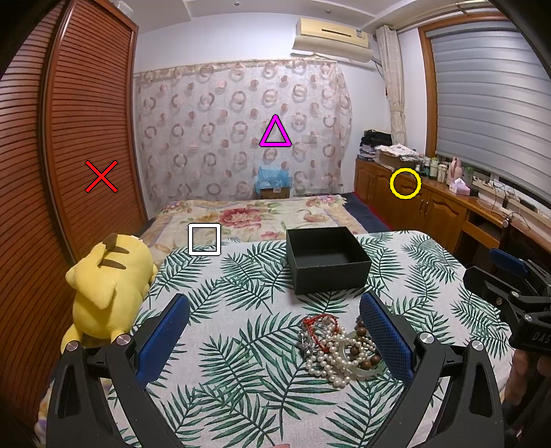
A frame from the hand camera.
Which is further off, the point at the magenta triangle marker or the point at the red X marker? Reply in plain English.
The point at the magenta triangle marker is the more distant one.

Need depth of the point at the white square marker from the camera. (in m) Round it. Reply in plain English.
Roughly 1.0 metres from the viewpoint.

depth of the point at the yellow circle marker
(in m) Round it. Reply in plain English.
Maybe 1.5 metres.

